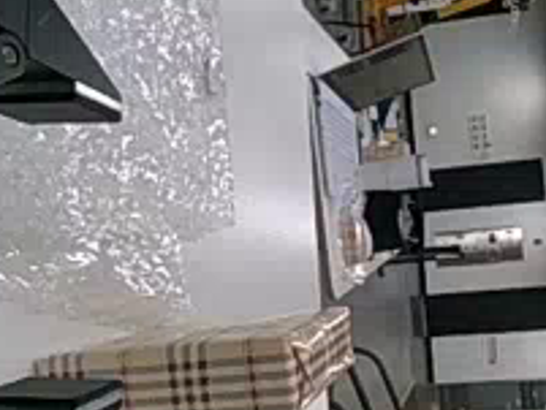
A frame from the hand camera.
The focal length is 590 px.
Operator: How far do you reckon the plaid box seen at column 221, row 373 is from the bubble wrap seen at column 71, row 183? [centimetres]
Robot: They're about 10.8 cm apart.
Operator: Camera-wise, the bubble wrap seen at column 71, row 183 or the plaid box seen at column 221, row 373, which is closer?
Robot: I'd say the plaid box.
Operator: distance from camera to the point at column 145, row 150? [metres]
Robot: Estimated at 0.323 m.
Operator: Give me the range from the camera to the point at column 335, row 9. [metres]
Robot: Maybe 4.877 m.
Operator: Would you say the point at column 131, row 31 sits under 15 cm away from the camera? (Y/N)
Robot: N
